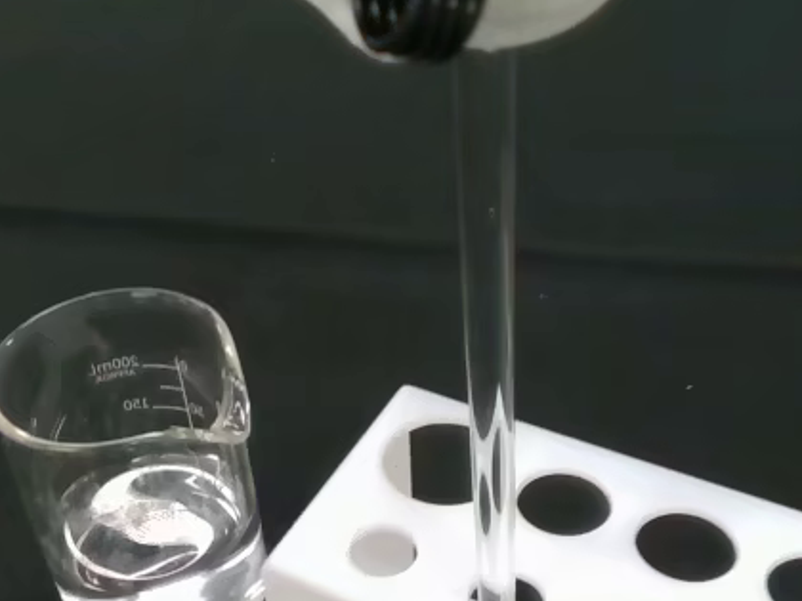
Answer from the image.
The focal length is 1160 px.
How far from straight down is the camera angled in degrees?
52

